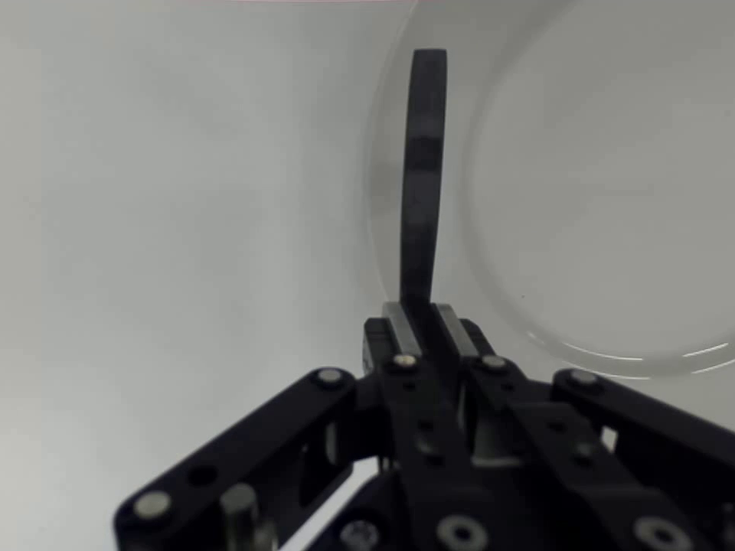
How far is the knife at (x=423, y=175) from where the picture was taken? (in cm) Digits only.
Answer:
16.1
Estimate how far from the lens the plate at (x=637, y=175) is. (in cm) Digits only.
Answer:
22.5
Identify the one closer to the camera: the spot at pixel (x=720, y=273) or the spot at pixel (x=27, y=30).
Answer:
spot at pixel (x=27, y=30)
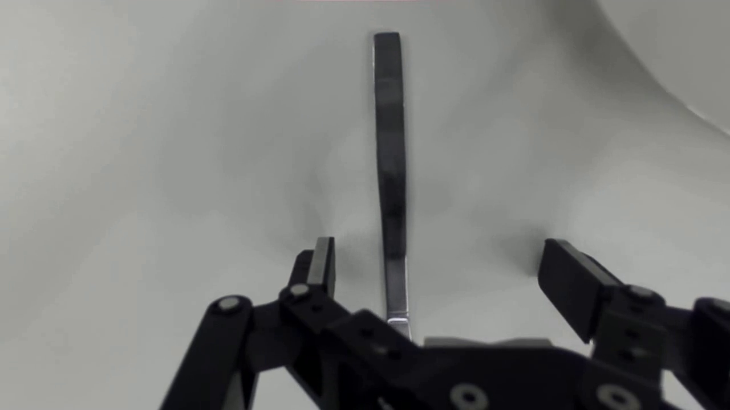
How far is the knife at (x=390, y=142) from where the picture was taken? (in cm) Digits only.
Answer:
15.0
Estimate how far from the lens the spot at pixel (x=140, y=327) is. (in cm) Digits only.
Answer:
17.1
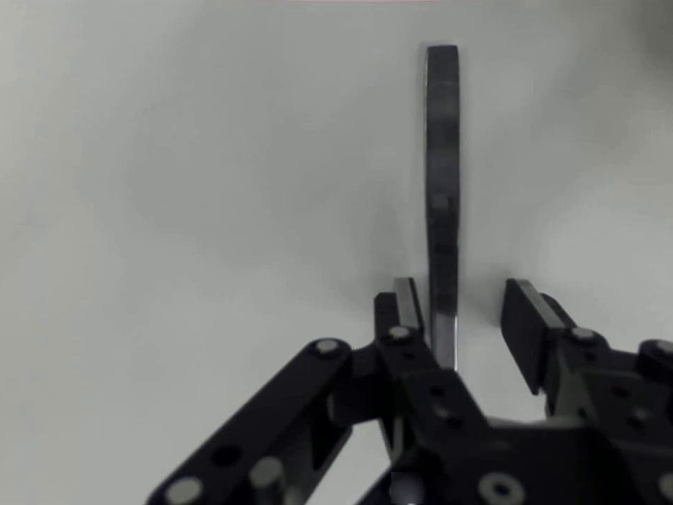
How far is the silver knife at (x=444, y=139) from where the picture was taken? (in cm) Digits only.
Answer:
15.3
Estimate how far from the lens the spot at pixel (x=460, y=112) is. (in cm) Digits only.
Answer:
15.2
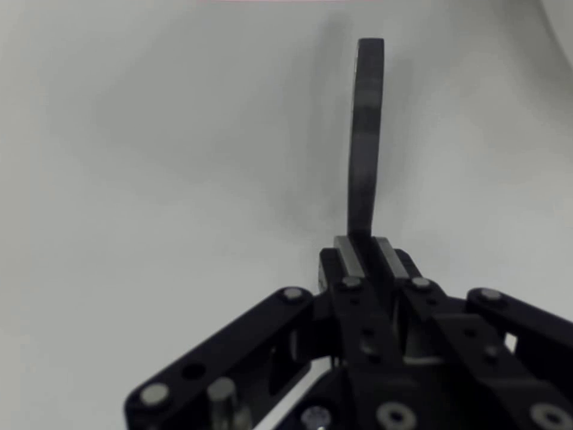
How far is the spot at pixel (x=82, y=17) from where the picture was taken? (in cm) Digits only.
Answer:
16.1
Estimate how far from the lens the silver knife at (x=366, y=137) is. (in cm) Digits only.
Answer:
15.8
